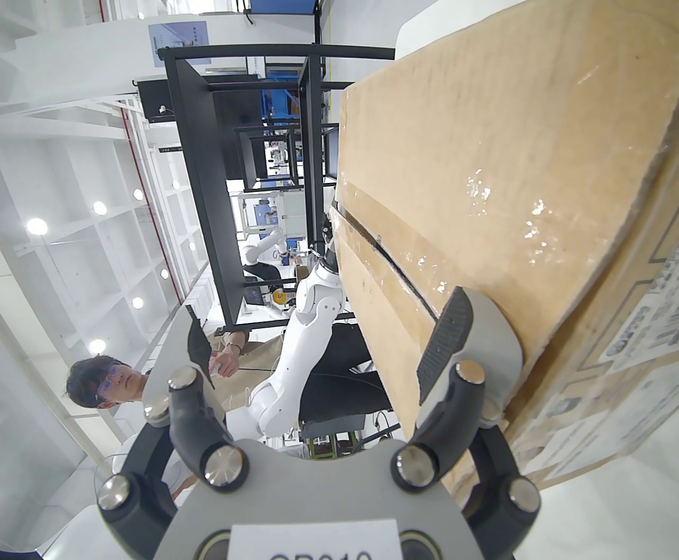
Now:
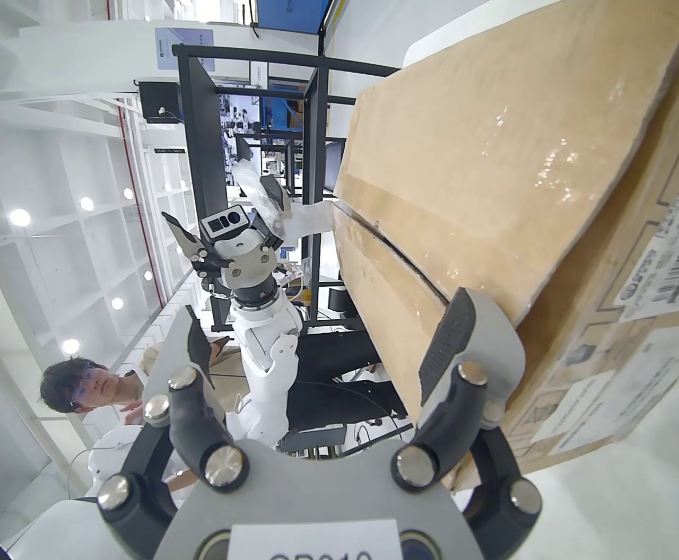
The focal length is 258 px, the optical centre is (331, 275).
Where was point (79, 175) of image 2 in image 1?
[90, 180]
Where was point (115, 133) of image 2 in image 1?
[120, 135]
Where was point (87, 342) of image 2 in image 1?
[112, 341]
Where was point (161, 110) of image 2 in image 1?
[162, 109]
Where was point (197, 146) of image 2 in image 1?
[193, 147]
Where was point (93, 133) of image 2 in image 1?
[98, 138]
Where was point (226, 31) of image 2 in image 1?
[219, 20]
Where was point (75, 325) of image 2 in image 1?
[100, 326]
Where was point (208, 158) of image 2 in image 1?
[206, 158]
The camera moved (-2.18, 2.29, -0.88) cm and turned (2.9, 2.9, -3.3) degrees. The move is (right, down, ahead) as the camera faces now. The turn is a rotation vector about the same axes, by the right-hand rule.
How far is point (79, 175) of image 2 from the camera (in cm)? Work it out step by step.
Same point in image 1: (90, 180)
Lens distortion: too large to triangulate
Depth ≈ 376.9 cm
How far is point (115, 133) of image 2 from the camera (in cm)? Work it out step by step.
Same point in image 1: (120, 135)
Lens distortion: too large to triangulate
Depth ≈ 418.0 cm
